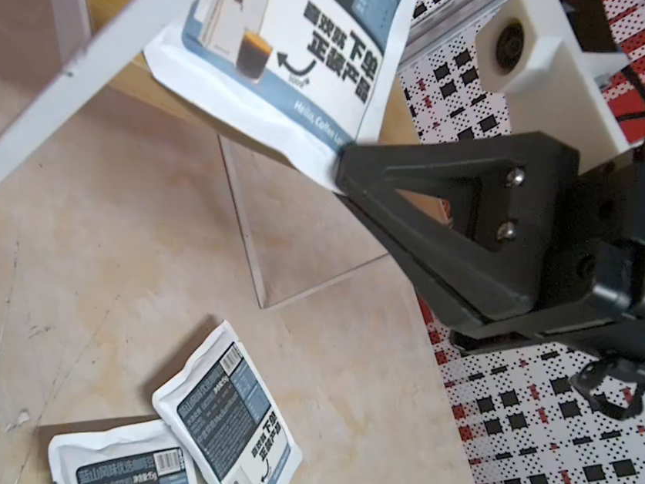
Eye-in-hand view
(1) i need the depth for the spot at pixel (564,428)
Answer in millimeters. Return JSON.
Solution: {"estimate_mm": 727}
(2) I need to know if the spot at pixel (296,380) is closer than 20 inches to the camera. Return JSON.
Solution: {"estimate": true}
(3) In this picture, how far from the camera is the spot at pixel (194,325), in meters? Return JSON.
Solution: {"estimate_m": 0.359}
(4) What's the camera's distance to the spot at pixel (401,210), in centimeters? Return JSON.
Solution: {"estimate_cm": 19.9}
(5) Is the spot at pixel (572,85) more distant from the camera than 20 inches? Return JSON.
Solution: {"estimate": false}
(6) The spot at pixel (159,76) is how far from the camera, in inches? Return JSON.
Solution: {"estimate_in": 6.1}
